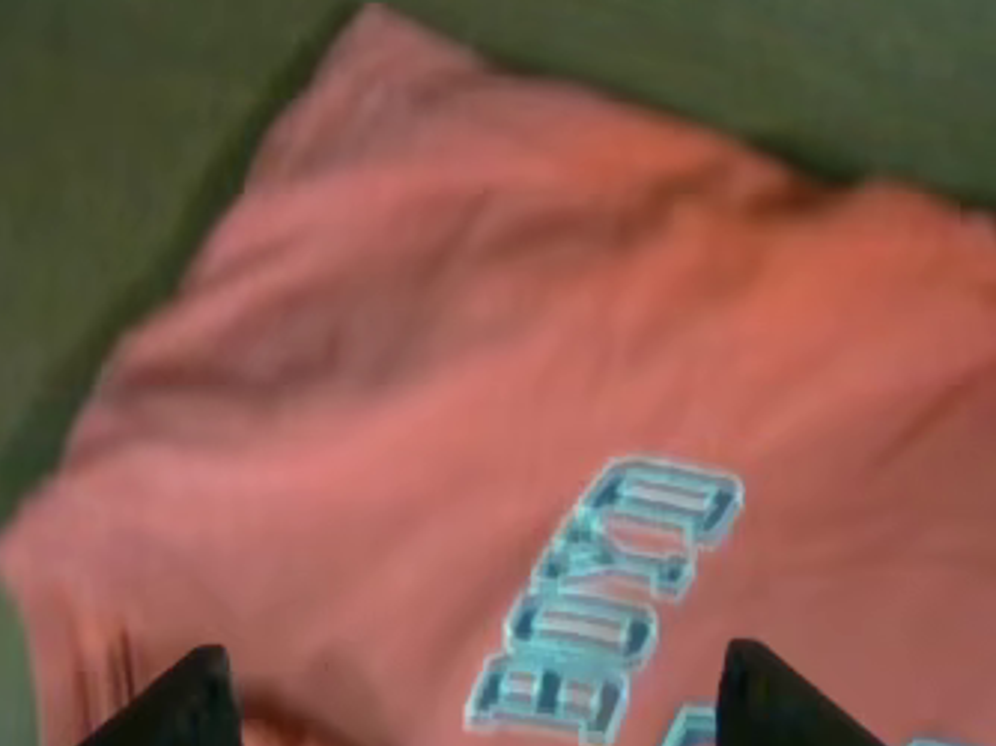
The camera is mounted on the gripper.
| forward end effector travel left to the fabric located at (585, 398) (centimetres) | 18.8 |
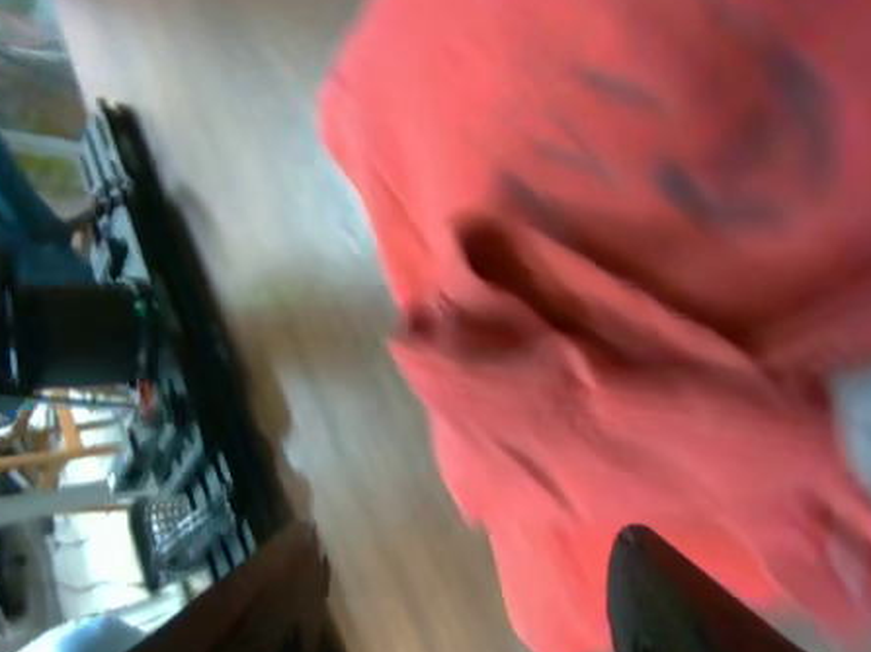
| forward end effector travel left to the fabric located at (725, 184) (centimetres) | 7.6 |
